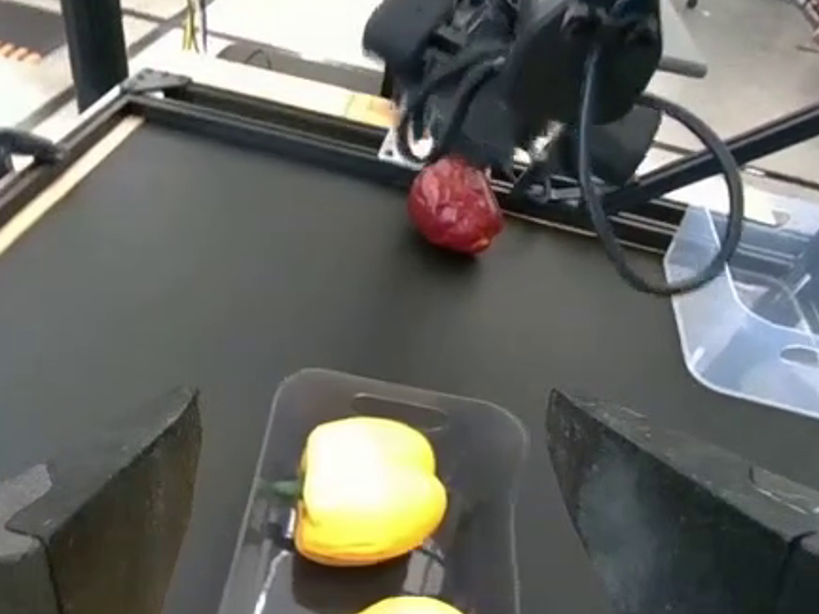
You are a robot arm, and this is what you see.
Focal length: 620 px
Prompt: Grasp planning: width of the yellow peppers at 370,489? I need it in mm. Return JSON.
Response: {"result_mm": 79}

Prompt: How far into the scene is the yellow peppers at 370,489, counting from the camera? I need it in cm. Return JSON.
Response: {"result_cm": 31}

